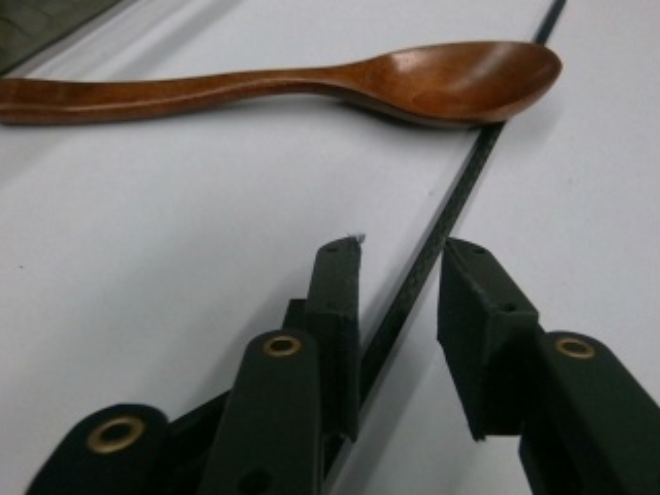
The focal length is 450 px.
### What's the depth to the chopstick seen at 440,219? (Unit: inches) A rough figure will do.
5in or so.

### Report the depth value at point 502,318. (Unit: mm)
69mm or so.

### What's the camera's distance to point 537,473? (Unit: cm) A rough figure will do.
Approximately 6cm.

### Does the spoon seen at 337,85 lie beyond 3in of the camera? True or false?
True.

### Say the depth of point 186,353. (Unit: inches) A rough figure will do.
I'd say 5in.

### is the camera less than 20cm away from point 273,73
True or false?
True.

